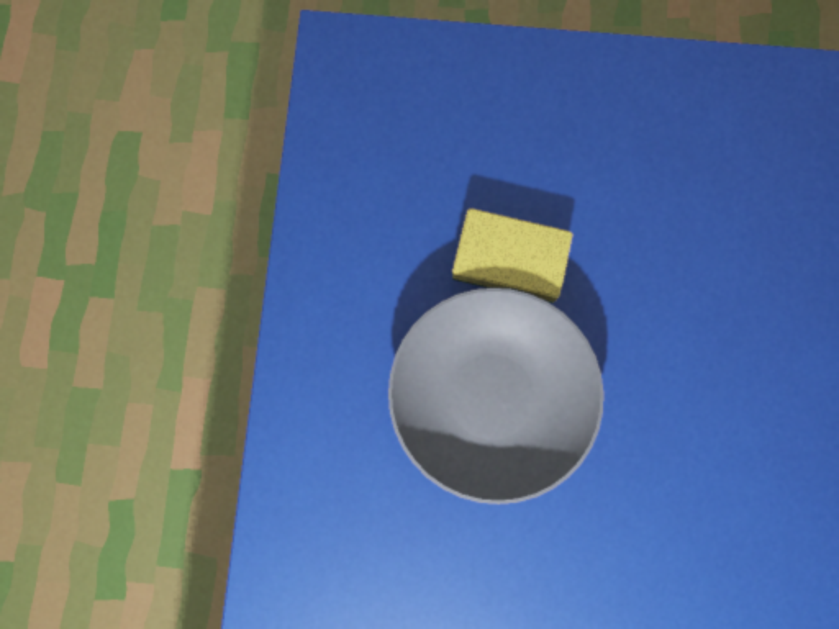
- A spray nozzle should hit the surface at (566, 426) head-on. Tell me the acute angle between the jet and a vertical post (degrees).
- 40 deg
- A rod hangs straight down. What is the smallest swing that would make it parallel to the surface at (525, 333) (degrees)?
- 55 deg
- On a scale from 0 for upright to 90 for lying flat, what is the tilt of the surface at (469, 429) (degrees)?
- 89 deg
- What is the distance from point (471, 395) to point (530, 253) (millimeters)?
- 146mm
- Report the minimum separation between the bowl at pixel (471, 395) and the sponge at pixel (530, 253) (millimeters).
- 14mm
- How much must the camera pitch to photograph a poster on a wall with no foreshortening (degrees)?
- 79 deg
